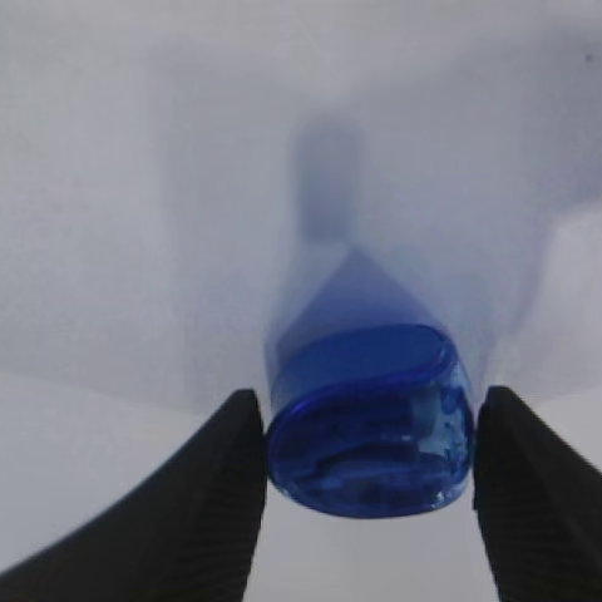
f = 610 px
the blue pencil sharpener at (371, 433) z distance from camera: 4.4 in
